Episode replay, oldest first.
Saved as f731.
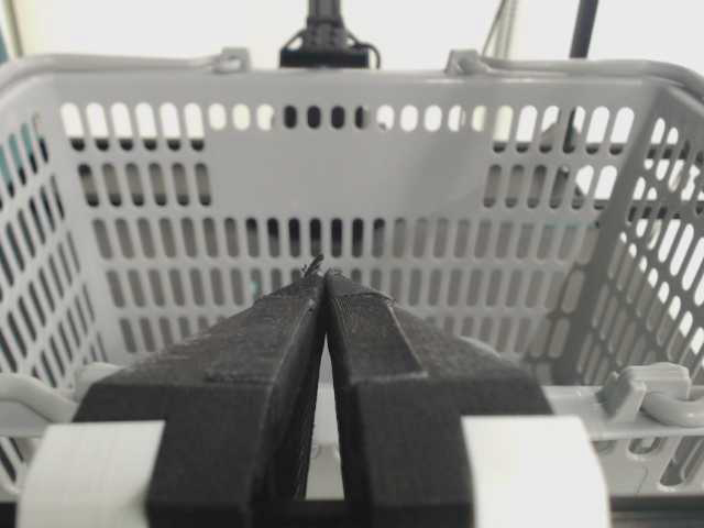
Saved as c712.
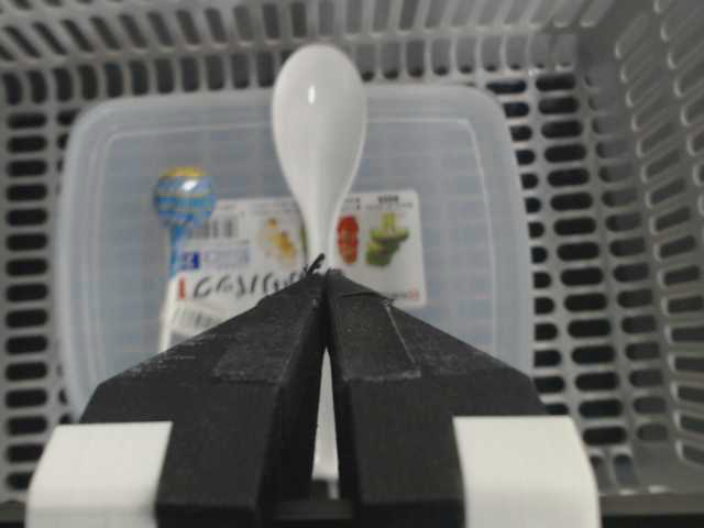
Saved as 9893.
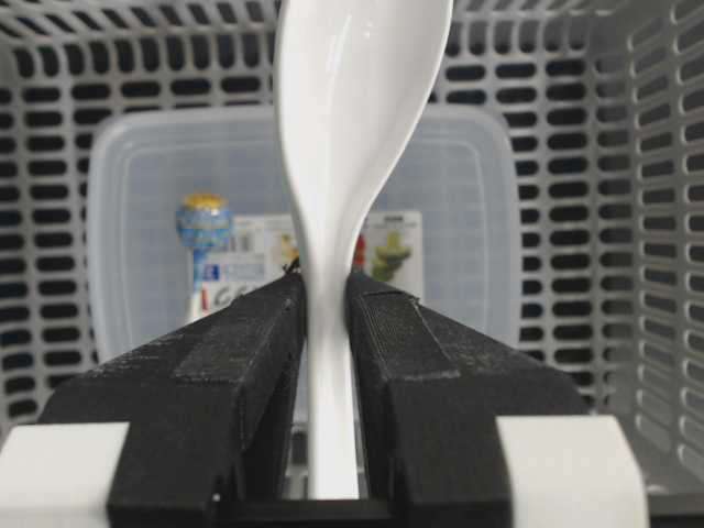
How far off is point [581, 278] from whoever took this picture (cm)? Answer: 43.5 centimetres
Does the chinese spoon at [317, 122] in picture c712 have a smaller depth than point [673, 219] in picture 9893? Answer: Yes
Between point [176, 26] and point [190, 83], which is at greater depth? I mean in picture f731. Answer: Point [176, 26]
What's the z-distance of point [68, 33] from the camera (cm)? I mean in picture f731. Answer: 112.2 centimetres
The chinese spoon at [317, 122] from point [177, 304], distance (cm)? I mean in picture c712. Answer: 10.1 centimetres
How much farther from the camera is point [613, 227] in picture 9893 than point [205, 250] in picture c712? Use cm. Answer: 11.4 centimetres
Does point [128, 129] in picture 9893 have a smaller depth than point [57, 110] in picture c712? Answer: Yes
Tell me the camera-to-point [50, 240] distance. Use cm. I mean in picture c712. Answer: 39.9 centimetres
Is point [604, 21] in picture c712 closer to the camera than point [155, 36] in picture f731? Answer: Yes
